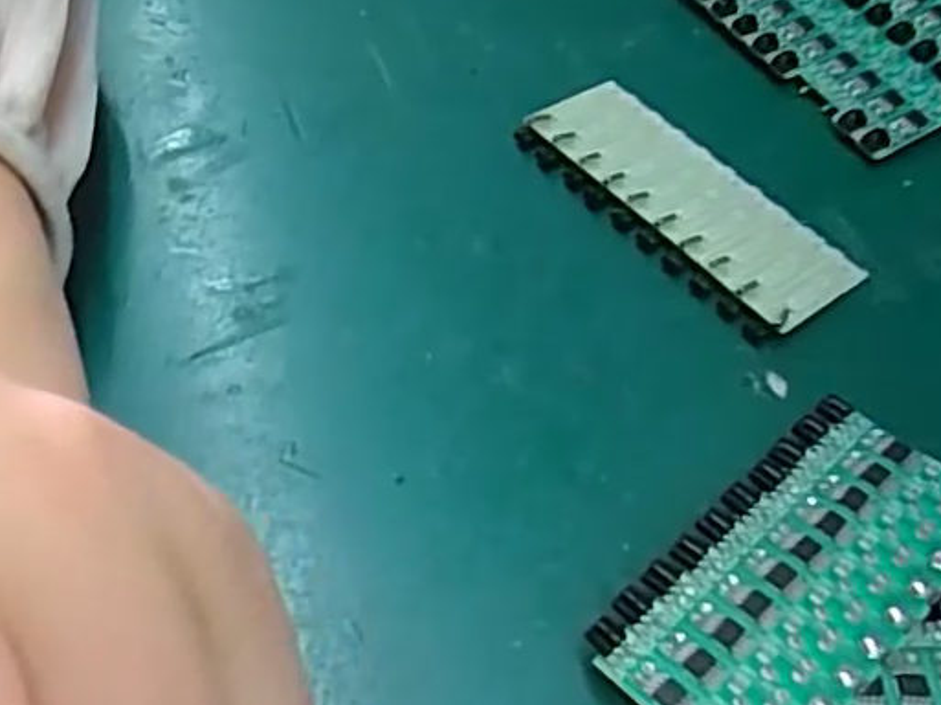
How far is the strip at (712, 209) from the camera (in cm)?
24.4
